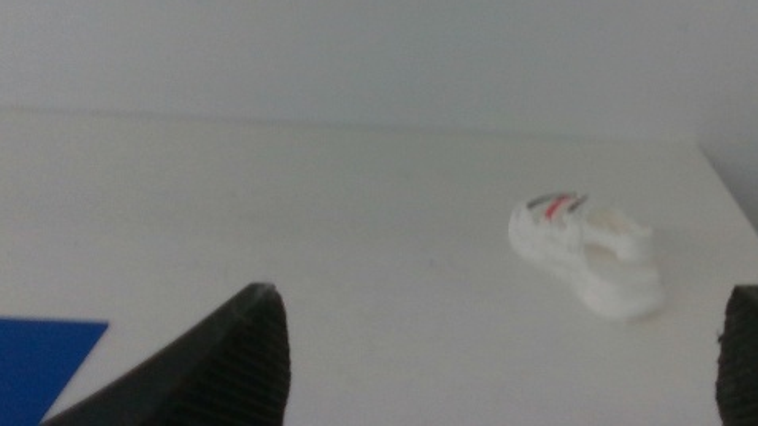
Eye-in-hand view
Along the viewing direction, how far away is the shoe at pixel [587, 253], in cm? 43.5cm.
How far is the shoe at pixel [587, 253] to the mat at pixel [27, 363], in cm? 30.6cm.
